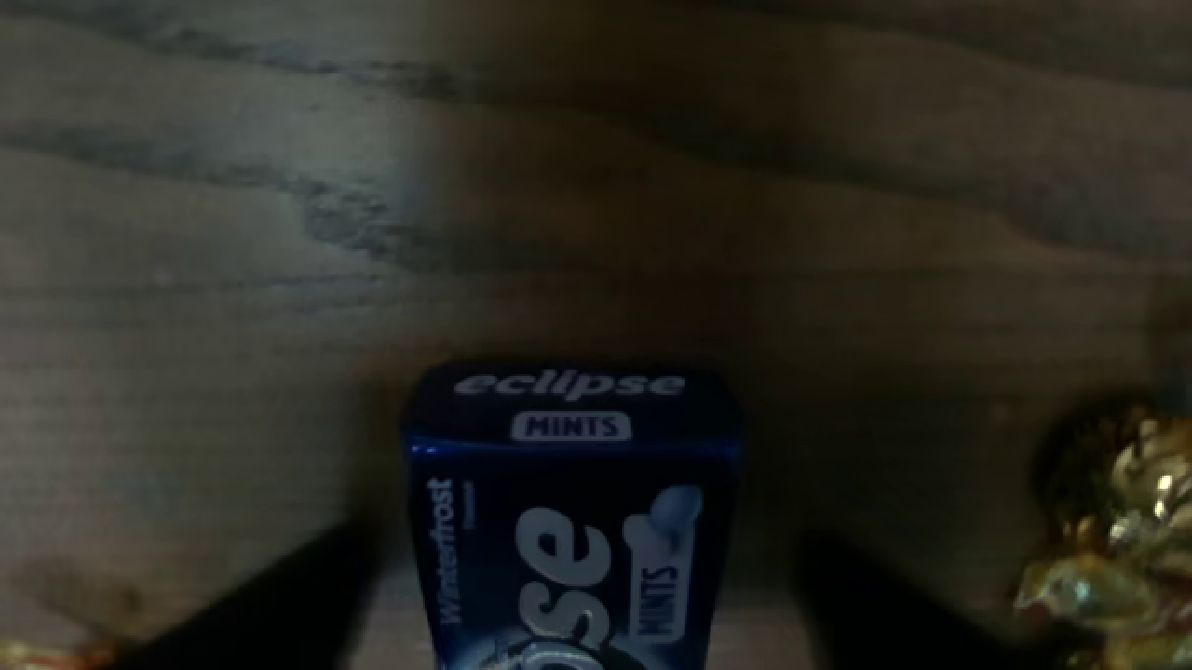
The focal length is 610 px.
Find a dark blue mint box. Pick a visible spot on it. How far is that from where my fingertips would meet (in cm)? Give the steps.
Where the fingertips would meet: at (594, 528), depth: about 9.9 cm
Dark blue mint box: at (572, 456), depth: about 6.5 cm
Forward = object depth - fingertip depth = 6.5 - 9.9 = -3.4 cm
Right of the fingertips: about -0.2 cm
Down from the fingertips: about -1.8 cm
Distance = sqrt(forward^2 + right^2 + down^2) = sqrt((-3.4)^2 + (-0.2)^2 + (-1.8)^2) = 3.9 cm
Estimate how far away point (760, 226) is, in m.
0.081
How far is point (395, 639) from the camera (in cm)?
10.6
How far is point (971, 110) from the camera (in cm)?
7.6
